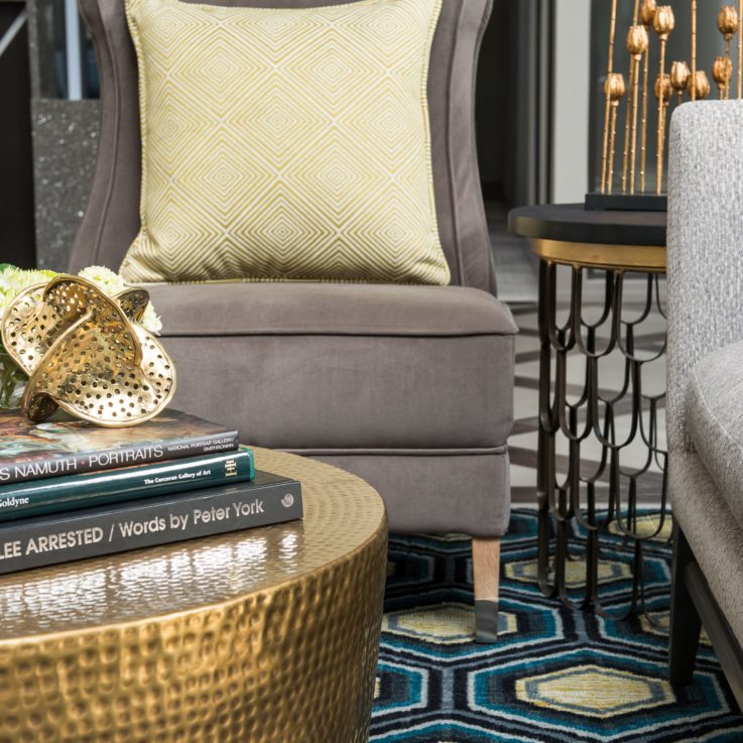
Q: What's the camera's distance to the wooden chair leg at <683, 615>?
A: 229.2 centimeters.
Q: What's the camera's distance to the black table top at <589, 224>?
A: 234.0 centimeters.
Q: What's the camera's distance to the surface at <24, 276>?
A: 181.6 centimeters.
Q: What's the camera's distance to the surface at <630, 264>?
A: 234.6 centimeters.
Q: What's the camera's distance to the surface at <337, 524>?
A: 165.5 centimeters.
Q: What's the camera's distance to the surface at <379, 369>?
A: 244.4 centimeters.
